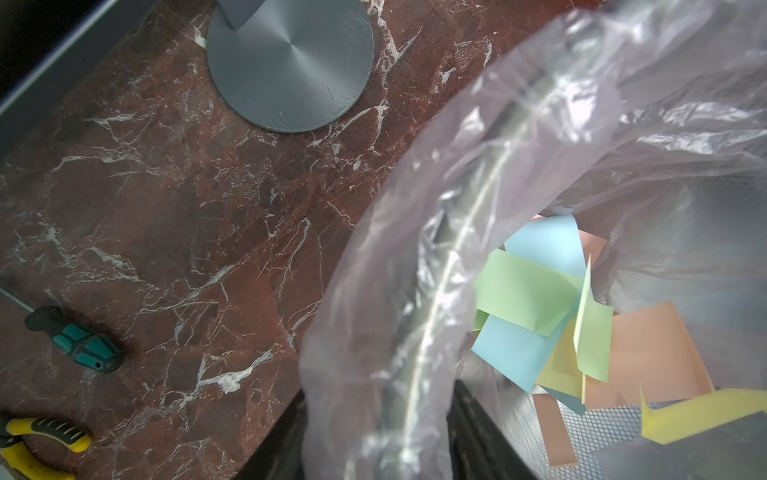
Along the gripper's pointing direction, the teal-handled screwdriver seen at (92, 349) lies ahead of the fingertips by 137 millimeters.
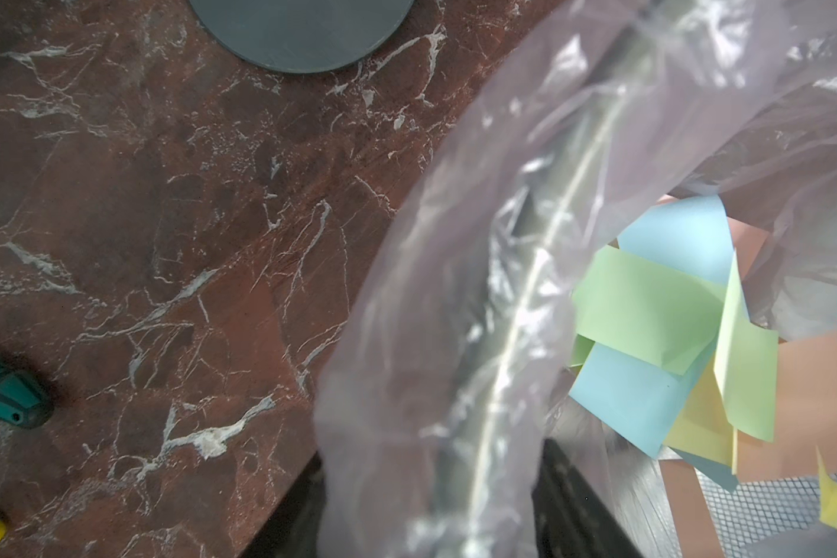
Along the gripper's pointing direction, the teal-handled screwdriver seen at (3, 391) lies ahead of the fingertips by 138 millimeters.
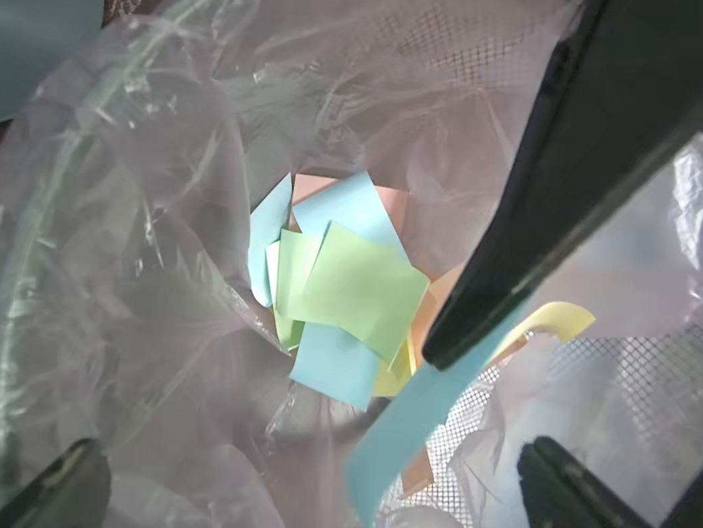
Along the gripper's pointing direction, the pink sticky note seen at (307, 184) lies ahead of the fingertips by 191 millimeters.
